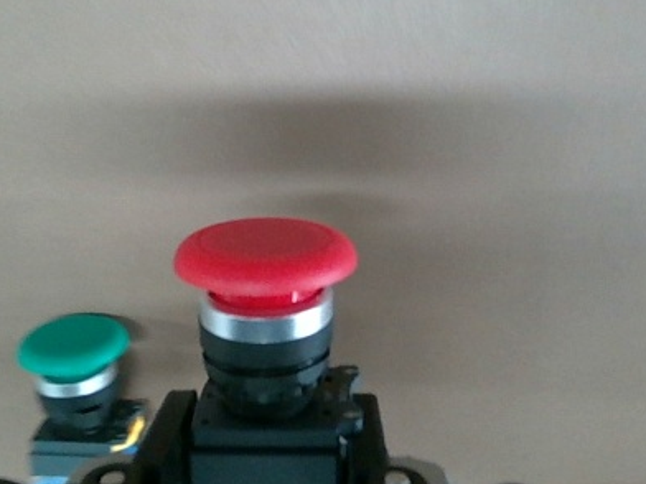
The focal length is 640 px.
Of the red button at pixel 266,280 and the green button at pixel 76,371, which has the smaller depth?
red button
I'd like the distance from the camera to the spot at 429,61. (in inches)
8.6
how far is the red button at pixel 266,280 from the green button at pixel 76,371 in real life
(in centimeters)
12.9
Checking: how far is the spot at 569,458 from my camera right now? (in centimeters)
26.5
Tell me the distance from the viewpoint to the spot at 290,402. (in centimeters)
13.9
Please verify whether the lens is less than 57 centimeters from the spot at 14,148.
yes
